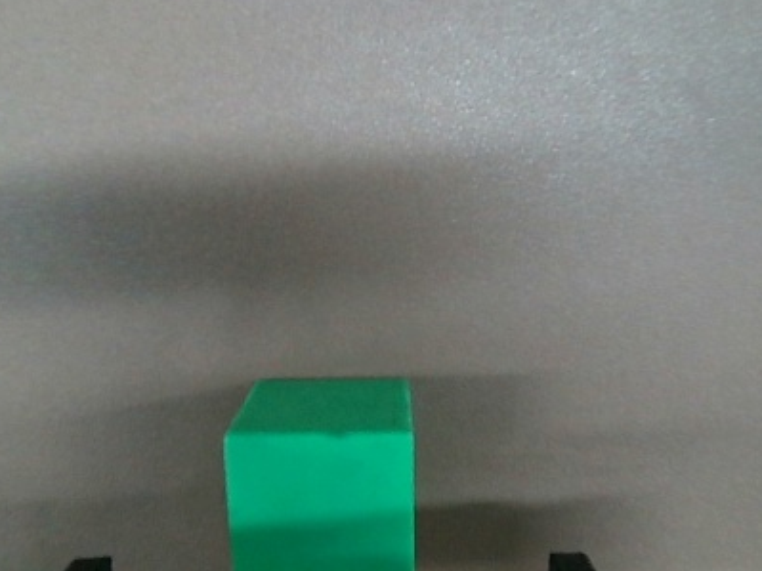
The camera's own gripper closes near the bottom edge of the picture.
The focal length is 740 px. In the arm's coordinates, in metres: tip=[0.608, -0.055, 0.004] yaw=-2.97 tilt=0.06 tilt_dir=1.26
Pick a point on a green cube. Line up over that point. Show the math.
Green cube: pixel (325, 487)
Spot straight below the gripper: (337, 536)
Error right in the image: about 0.001 m
Error up in the image: about 0.029 m
Image right, in the arm's axes = (cos(yaw), sin(yaw)) = (cos(-2.97), sin(-2.97)) = (-0.985, -0.171)
Image up, in the arm's axes = (-sin(yaw), cos(yaw)) = (0.171, -0.985)
Move = error right * image right + error up * image up = 0.001 * (-0.985, -0.171) + 0.029 * (0.171, -0.985) = (0.004, -0.029) m
Target = tip + move = (0.608, -0.055) + (0.004, -0.029) = (0.612, -0.084) m
Distance to move = sqrt(0.004^2 + (-0.029)^2) = 0.029 m
Already lined up (within 0.02 m)? 0.029 >= 0.02, so no
